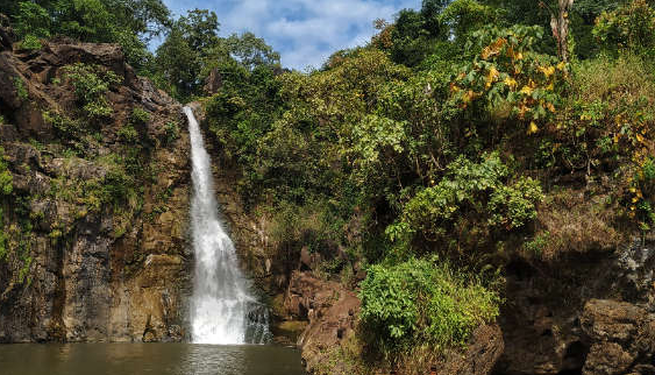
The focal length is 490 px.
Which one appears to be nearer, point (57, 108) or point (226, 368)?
point (226, 368)

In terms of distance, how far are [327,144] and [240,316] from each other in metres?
9.63

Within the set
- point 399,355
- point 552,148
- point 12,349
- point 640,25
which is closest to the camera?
point 399,355

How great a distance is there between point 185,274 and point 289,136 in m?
8.93

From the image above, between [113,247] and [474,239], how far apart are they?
54.4 feet

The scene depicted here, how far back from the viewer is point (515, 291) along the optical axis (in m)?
9.71

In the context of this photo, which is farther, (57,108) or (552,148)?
(57,108)

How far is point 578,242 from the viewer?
9152 mm

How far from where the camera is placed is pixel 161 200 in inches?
957

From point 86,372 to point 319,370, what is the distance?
6.81 meters

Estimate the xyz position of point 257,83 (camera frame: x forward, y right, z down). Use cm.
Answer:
(3144, -448, -666)

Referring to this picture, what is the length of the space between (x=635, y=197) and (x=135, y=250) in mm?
19025

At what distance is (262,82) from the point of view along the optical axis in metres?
31.4

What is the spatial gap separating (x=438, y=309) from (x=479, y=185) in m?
2.45

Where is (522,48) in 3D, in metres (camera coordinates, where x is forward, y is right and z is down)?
(10.10, 3.92, -2.80)

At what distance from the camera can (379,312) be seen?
321 inches

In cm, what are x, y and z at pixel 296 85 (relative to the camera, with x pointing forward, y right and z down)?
(2646, -170, -546)

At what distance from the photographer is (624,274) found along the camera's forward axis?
9.41 meters

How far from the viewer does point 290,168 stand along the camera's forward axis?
26.8 metres

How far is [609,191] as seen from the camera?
30.9 ft

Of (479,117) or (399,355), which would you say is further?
(479,117)

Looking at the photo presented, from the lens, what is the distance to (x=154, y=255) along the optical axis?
2211cm

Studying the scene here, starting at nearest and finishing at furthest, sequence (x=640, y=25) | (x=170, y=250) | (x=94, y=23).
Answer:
1. (x=640, y=25)
2. (x=170, y=250)
3. (x=94, y=23)
